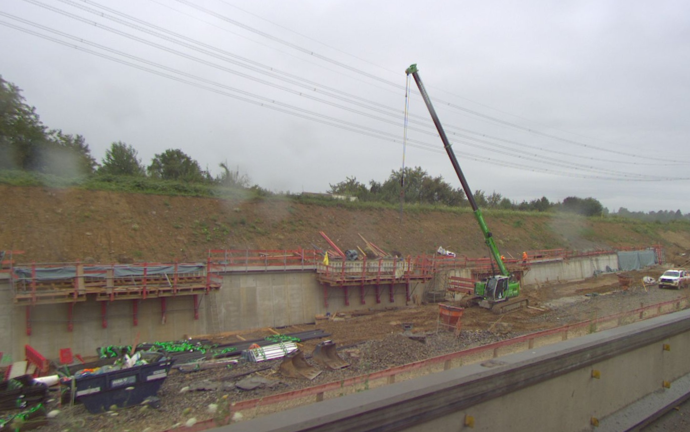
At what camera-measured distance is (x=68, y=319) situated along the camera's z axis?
2776 centimetres

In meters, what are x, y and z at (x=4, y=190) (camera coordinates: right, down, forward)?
(-23.91, -1.69, 35.27)

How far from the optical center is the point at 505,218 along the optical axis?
71639 mm

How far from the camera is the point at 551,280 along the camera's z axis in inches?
2352

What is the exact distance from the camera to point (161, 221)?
38.9m

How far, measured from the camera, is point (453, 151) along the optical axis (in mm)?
35919

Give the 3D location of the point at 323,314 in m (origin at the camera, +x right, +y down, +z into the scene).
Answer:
(-1.64, 7.26, 38.07)

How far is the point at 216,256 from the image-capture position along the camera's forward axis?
3359 cm

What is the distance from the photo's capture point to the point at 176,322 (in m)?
31.8

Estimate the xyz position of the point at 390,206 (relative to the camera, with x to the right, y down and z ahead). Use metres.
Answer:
(5.39, -1.07, 58.65)

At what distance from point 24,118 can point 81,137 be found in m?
29.9

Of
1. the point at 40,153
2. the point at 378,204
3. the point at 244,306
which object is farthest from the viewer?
the point at 378,204

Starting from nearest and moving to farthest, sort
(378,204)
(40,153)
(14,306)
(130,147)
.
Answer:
(14,306), (40,153), (378,204), (130,147)

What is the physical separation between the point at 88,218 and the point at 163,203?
6488 millimetres

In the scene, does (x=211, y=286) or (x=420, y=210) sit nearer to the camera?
(x=211, y=286)

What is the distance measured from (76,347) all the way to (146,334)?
12.7ft

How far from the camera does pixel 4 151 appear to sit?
157 feet

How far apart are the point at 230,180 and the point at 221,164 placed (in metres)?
2.34

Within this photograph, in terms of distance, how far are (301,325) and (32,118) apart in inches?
1387

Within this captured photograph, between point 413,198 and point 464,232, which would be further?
point 413,198

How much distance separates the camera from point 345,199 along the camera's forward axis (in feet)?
187

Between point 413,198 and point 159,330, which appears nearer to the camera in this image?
point 159,330

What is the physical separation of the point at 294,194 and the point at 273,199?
3530mm
